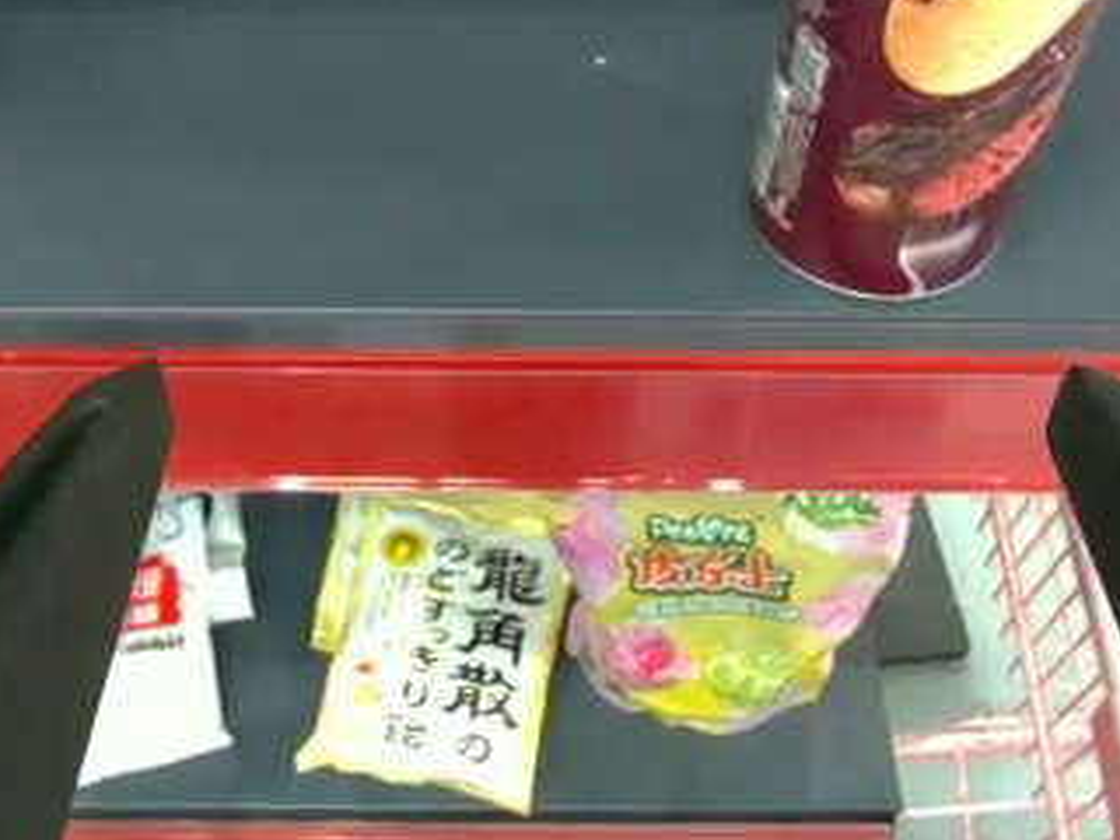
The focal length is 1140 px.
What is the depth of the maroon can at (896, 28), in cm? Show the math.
Actual span: about 6.2 cm
Opposite edges: (788, 7), (1077, 64)
Apparent span = sqrt((1077 - 788)^2 + (64 - 7)^2) = 295 px
Distance = focal length * actual span / apparent span = 1140 * 6.2 / 295 = 24.0 cm
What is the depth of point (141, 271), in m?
0.291
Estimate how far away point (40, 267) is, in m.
0.293
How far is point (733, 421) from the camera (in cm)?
28.8
